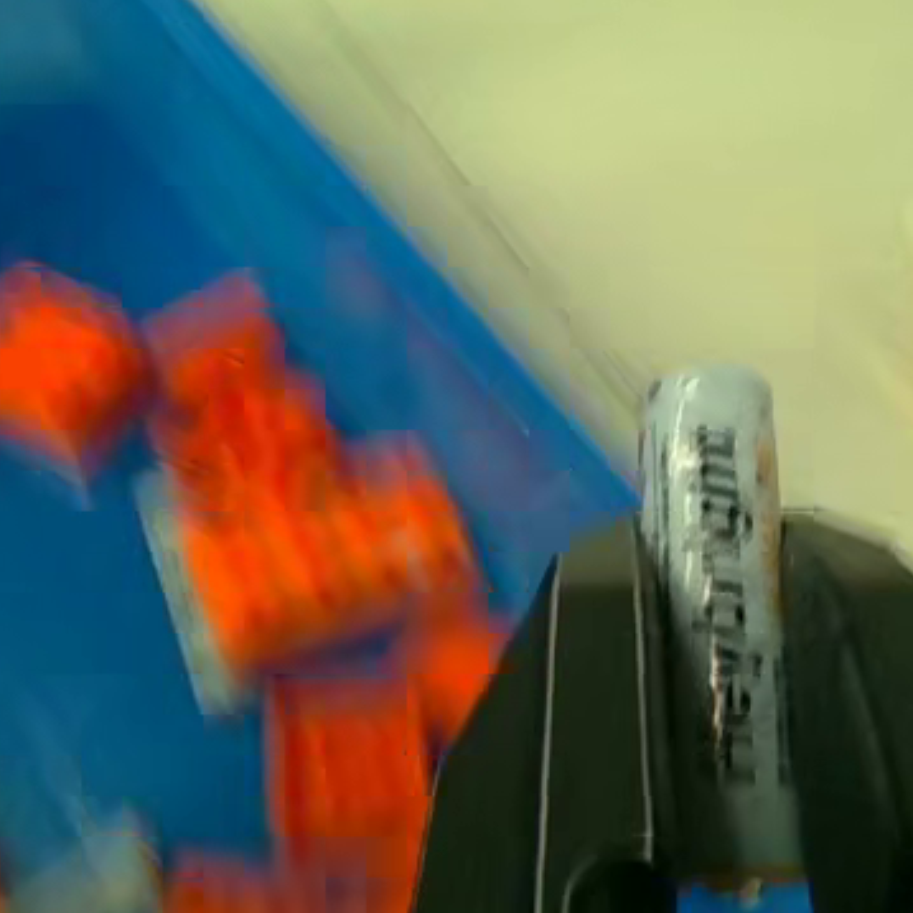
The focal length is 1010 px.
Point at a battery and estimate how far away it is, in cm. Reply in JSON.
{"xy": [708, 459], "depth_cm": 8.6}
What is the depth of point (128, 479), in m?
0.237
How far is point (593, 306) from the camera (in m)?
0.299
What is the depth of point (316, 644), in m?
0.216
